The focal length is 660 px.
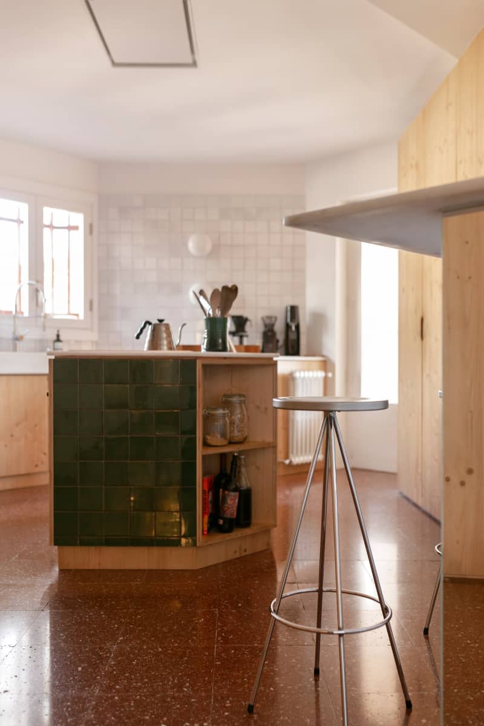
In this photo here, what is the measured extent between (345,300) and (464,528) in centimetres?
454

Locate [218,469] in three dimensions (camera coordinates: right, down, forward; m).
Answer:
(-0.11, 0.51, 3.20)

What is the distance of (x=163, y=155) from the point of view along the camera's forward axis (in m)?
5.47

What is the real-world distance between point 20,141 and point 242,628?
4.35 meters

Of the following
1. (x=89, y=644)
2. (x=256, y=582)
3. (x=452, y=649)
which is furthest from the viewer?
(x=256, y=582)

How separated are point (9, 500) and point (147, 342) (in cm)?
188

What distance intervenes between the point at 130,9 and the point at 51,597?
2671mm

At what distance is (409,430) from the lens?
13.7 feet

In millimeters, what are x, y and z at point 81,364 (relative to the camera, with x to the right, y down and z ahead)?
(-668, 6, 2773)

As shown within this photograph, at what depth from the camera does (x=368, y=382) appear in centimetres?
542

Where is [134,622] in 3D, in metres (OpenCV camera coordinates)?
(-0.36, 0.88, 2.24)

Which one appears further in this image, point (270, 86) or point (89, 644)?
point (270, 86)

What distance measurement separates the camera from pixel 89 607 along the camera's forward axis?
2379mm

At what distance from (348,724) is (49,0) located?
127 inches

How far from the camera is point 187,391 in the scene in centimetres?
276

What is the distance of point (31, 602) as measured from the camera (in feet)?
7.99

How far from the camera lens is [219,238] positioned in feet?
18.6

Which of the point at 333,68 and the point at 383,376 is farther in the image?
the point at 383,376

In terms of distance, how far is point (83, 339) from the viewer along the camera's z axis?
5.51 metres

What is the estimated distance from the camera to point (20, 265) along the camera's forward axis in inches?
207

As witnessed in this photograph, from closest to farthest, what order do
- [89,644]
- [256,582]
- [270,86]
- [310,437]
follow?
[89,644], [256,582], [270,86], [310,437]

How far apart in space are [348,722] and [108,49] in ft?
11.2

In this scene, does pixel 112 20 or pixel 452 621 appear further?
pixel 112 20
